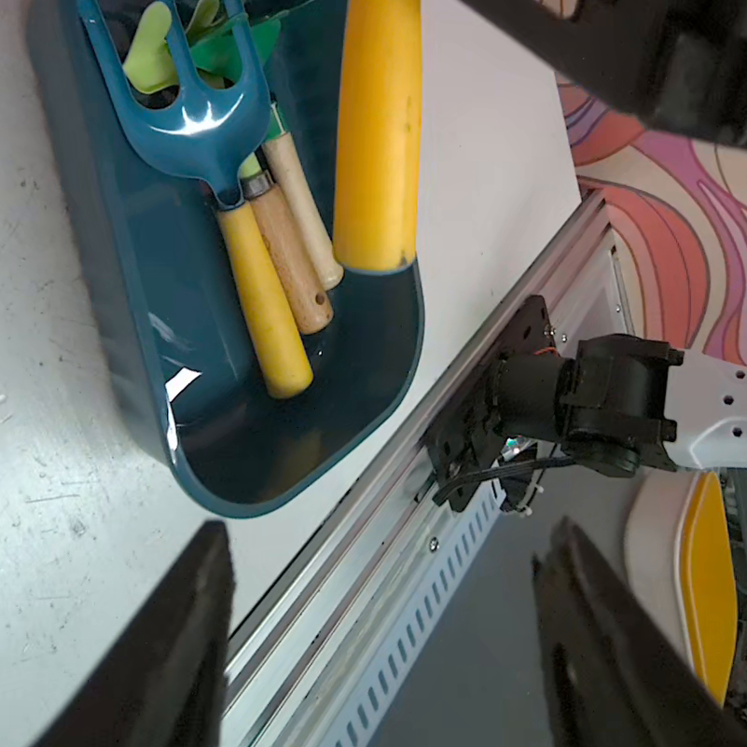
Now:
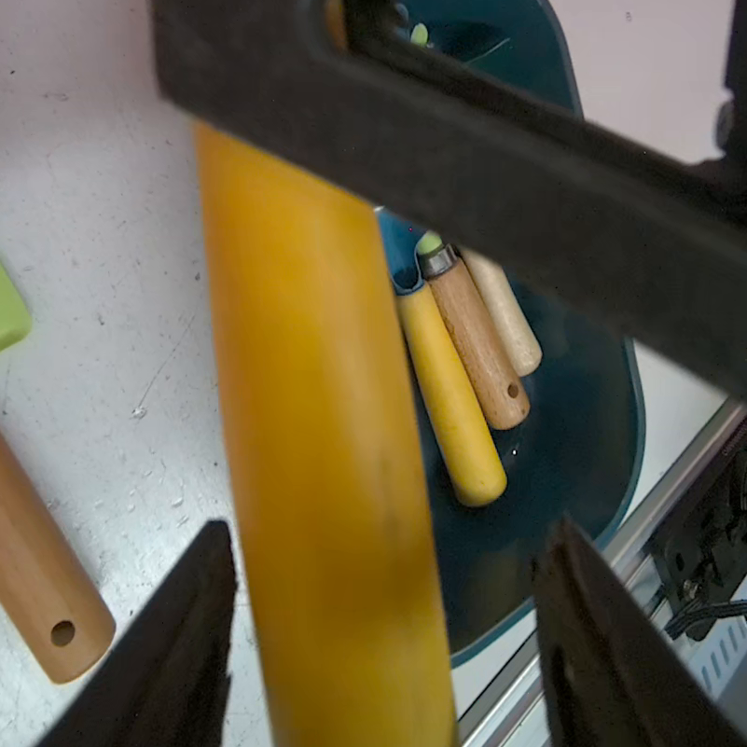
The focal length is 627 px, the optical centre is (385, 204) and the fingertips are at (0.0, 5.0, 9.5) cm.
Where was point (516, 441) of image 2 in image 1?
[320, 343]
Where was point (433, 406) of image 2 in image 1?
[250, 310]
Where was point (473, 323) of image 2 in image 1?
[286, 239]
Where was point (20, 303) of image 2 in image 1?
out of view
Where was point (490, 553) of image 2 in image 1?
[298, 433]
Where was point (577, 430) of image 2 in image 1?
[369, 339]
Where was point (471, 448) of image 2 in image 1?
[283, 347]
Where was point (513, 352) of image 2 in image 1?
[319, 267]
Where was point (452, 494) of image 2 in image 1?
[265, 388]
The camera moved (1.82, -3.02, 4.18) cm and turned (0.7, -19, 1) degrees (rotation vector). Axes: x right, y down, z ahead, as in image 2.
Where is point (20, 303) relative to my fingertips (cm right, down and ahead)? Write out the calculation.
Same point in image 1: out of view, so can't triangulate
Depth ≈ 21.6 cm
Right of the camera ≈ -12.6 cm
Down from the camera ≈ 3.2 cm
From the fingertips = (right, down, depth) - fingertips = (-12.6, 3.2, 21.6) - (0.0, 5.0, 9.5) = (-12.6, -1.8, 12.1) cm
Between the fingers? no
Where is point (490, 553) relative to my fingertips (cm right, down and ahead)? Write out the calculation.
Same point in image 1: (298, 433)
Lens distortion: small
Corrected for the turn = (298, 433) rotated by (-0.7, 19, -1) degrees = (512, 444)
Shift in y = 444 - 553 = -109 px
Pixels from centre = 444 - 204 = 240 px
Depth = (focal length × move down - pixels from centre × move ahead) / shift = (627 × (-3.02) - 240 × 4.18) / (-109) = (-1893.54 - 1003.2) / (-109) = -2896.74 / (-109) = 26.6 cm
Right of the camera ≈ 4.4 cm
Down from the camera ≈ 13.9 cm
From the fingertips = (right, down, depth) - fingertips = (4.4, 13.9, 26.6) - (0.0, 5.0, 9.5) = (4.4, 8.9, 17.1) cm
Between the fingers? no
